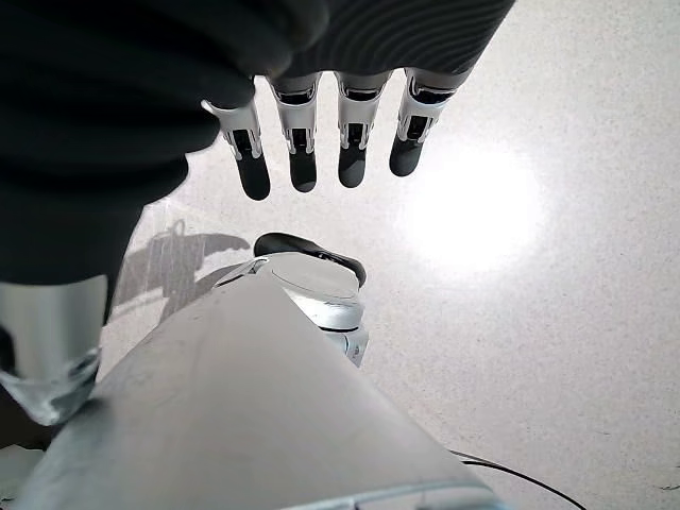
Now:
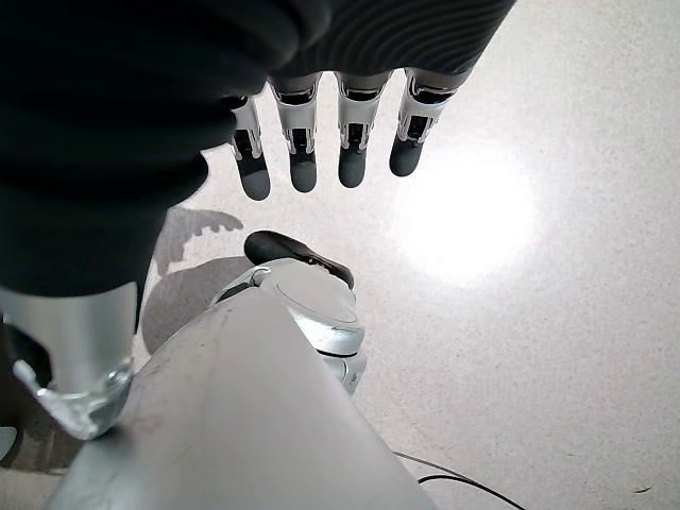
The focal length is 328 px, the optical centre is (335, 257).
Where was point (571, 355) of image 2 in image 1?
[594, 330]
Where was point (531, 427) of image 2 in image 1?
[562, 408]
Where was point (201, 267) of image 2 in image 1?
[213, 274]
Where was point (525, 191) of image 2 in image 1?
[529, 168]
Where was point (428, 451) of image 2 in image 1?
[458, 441]
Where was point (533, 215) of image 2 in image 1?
[540, 190]
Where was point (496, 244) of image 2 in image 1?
[505, 224]
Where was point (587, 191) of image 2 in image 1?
[591, 162]
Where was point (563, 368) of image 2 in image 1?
[588, 343]
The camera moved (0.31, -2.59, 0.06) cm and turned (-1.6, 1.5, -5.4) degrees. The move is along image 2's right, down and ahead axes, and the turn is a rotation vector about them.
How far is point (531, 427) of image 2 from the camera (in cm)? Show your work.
Match in image 1: (562, 408)
Lens distortion: small
Corrected for the turn = (562, 408) rotated by (1.6, -1.5, 5.4) degrees = (532, 414)
Parallax in y = 414 − 427 = -13 px
Pixels from centre = 414 − 257 = 157 px
Depth = (focal length × move down − pixels from centre × move ahead) / parallax = (328 × (-2.59) − 157 × 0.06) / (-13) = (-849.52 − 9.42) / (-13) = -858.94 / (-13) = 66.1 cm
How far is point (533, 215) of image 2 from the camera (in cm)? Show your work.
Match in image 1: (540, 190)
Lens distortion: small
Corrected for the turn = (540, 190) rotated by (1.6, -1.5, 5.4) degrees = (535, 201)
Parallax in y = 201 − 215 = -14 px
Pixels from centre = 201 − 257 = -56 px
Depth = (focal length × move down − pixels from centre × move ahead) / parallax = (328 × (-2.59) − (-56) × 0.06) / (-14) = (-849.52 − (-3.36)) / (-14) = -846.16 / (-14) = 60.4 cm
